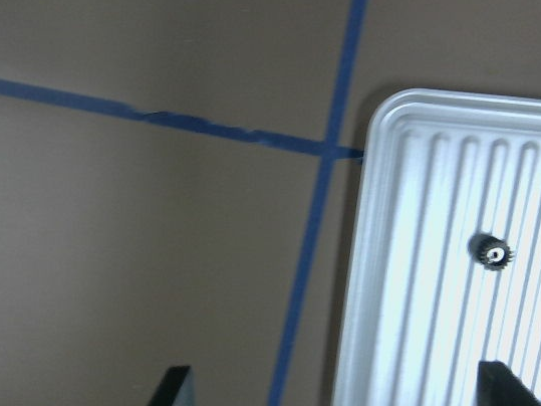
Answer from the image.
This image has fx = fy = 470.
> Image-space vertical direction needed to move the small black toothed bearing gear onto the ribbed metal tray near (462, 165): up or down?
Up.
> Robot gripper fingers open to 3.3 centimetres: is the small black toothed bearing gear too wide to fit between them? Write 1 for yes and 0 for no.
0
